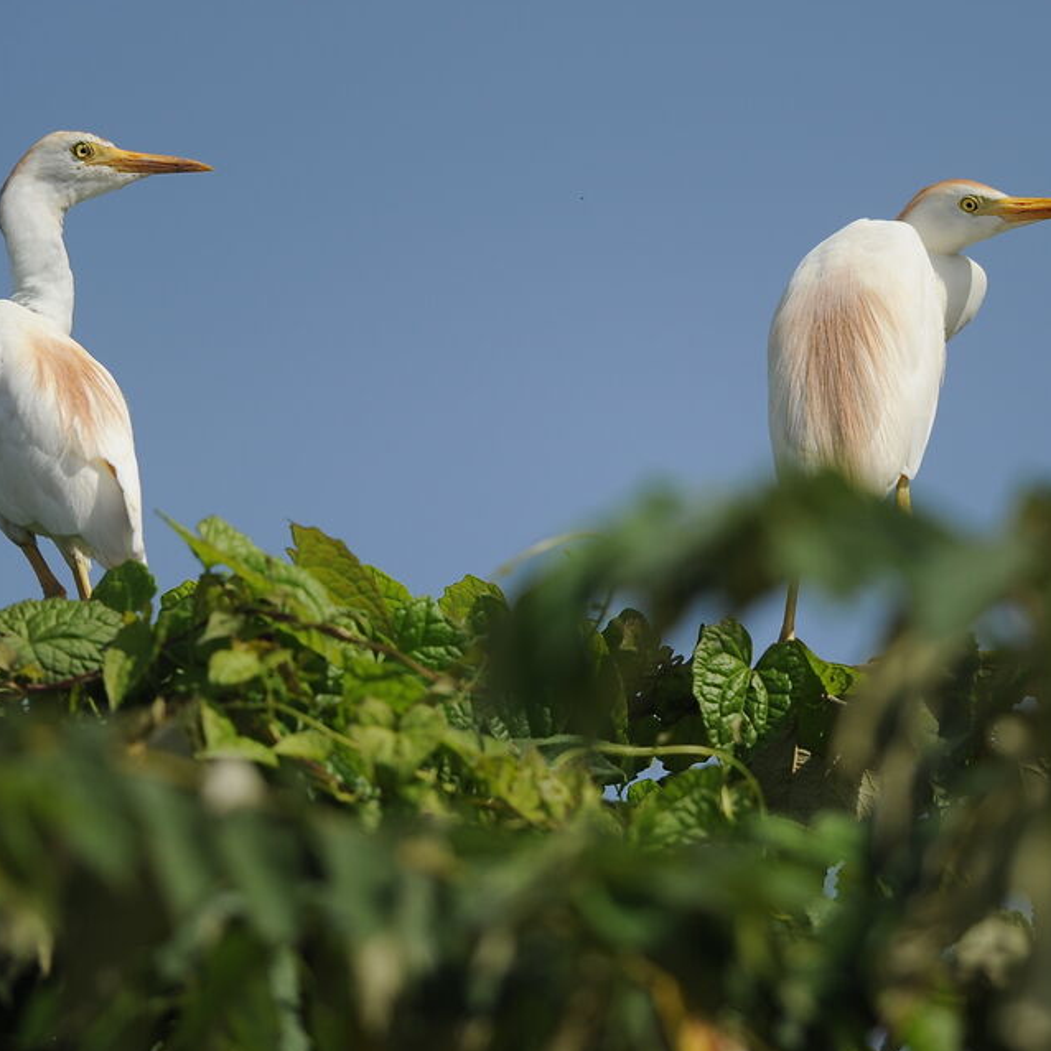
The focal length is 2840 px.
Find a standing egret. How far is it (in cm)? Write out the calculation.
Position in the image: (46, 378)
Edge pixels: (43, 593), (56, 130)
Size in pixels = √((56 - 43)² + (593 - 130)²) = 463 px
Real size ≈ 27.0 cm
Depth = focal length · real size / size in pixels = 2840 · 27.0 / 463 = 165.6 cm
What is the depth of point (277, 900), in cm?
85.1
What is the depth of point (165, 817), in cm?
84.8
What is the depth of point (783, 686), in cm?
123.1
